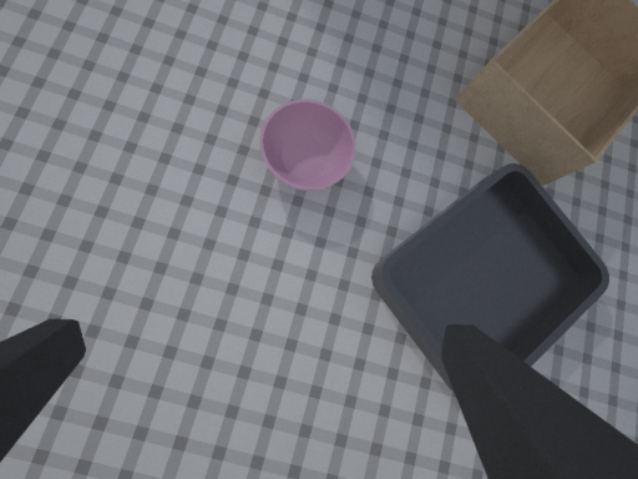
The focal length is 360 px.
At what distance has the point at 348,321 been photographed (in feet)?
1.081

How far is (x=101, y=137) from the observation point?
0.327 meters

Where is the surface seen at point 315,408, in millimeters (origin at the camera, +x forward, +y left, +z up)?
(311, 3, -147)

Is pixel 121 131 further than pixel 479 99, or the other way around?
pixel 479 99

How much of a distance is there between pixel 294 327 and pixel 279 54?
0.910 ft

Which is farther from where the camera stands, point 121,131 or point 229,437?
point 121,131

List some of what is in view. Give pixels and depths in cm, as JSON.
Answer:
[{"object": "tray", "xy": [494, 270], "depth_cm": 35.8}, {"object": "bin", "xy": [566, 80], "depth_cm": 41.8}, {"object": "bowl", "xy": [307, 145], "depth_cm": 35.2}]

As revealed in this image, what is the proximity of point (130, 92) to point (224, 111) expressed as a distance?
0.089 m

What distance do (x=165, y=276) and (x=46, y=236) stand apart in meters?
0.104

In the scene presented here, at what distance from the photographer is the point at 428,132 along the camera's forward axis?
1.248ft

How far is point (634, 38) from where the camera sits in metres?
0.390

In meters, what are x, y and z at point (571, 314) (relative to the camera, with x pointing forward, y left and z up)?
(0.332, -0.235, -0.070)

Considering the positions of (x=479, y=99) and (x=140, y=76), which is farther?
(x=479, y=99)

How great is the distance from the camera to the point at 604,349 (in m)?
0.363

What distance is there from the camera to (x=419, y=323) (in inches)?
12.13

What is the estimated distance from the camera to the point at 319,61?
1.237 feet

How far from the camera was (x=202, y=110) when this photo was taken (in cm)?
34.7

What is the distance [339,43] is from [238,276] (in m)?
0.270
